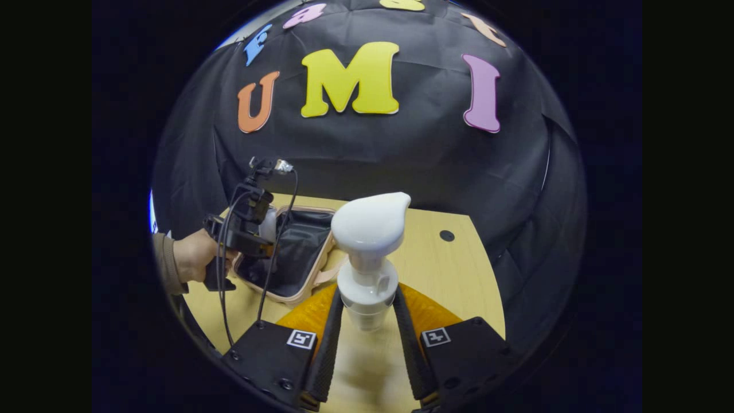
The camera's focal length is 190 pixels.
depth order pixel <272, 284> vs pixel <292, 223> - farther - pixel <292, 223>
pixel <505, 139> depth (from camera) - 49 centimetres
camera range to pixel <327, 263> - 49 centimetres
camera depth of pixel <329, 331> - 8 centimetres
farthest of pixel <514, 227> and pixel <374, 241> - pixel <514, 227>
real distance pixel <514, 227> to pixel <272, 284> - 108 centimetres
